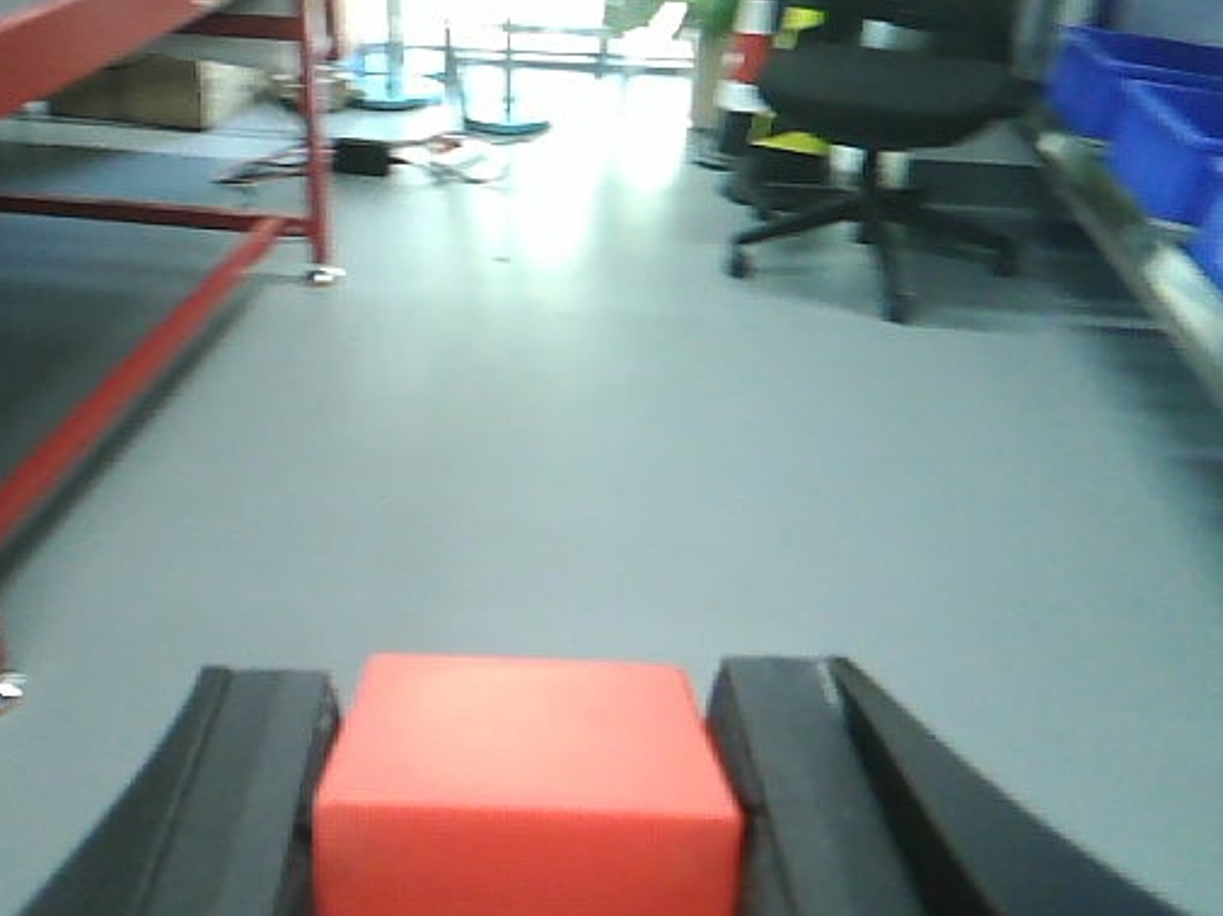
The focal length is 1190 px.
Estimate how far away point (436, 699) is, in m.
0.105
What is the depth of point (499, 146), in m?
3.446
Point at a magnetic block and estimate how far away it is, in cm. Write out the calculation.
Location: (528, 818)
Endpoints: (315, 845), (738, 845)
Size in pixels = 738 - 315 = 423 px
True size: about 3.2 cm
Depth = focal length * true size / size in pixels = 1190 * 3.2 / 423 = 9.0 cm
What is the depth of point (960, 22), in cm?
259.5
